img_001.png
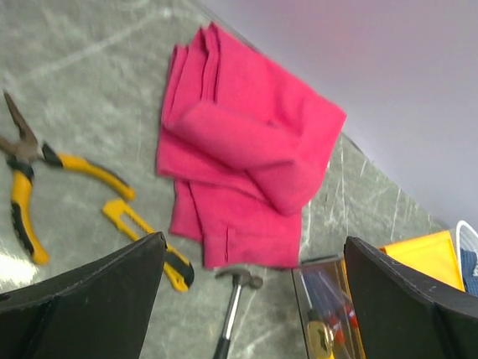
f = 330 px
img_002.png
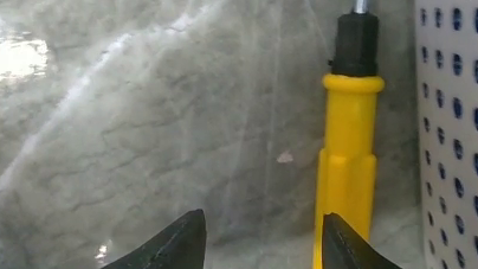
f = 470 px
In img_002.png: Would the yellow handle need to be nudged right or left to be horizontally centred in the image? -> left
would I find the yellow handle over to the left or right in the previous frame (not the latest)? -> left
